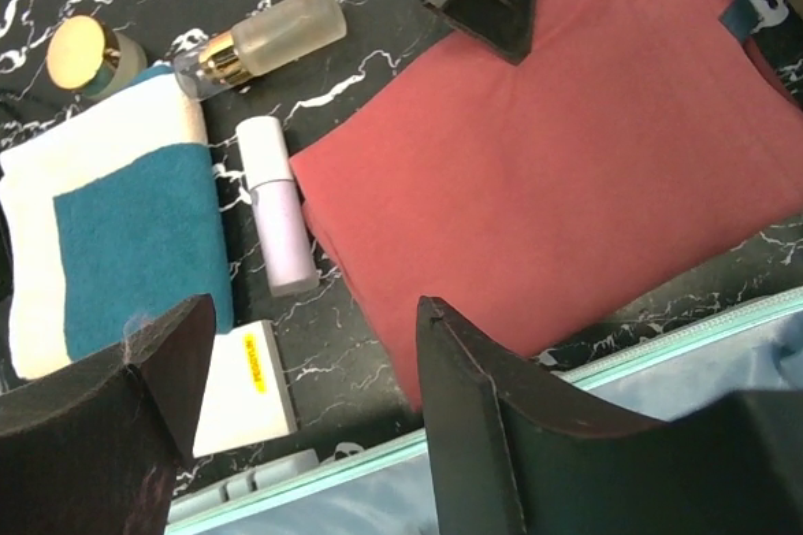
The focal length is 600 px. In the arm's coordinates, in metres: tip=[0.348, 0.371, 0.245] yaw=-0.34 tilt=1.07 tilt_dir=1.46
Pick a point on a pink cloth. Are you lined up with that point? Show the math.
Pink cloth: pixel (535, 185)
Spot straight below the gripper: (461, 318)
Offset right in the picture ≈ 0.045 m
Offset up in the picture ≈ 0.072 m
Picture right, in the arm's axes = (cos(yaw), sin(yaw)) = (cos(-0.34), sin(-0.34)) = (0.943, -0.333)
Picture up, in the arm's axes = (-sin(yaw), cos(yaw)) = (0.333, 0.943)
Move = offset right × picture right + offset up × picture up = 0.045 × (0.943, -0.333) + 0.072 × (0.333, 0.943) = (0.066, 0.053) m
New position = tip + move = (0.348, 0.371) + (0.066, 0.053) = (0.414, 0.424) m
Distance to move = √(0.066² + 0.053²) = 0.085 m
Lined up (within 0.02 m)? 0.085 ≥ 0.02, so no
